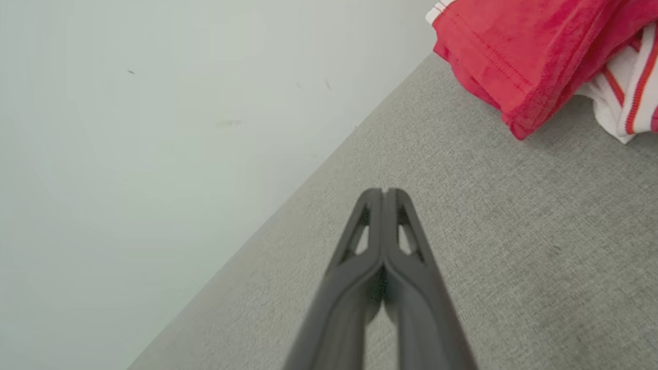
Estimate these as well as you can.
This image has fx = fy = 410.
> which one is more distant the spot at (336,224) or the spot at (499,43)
the spot at (336,224)
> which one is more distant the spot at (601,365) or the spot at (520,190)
the spot at (520,190)
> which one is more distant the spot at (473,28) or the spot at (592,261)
the spot at (473,28)
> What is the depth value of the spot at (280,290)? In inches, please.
approx. 13.6 inches
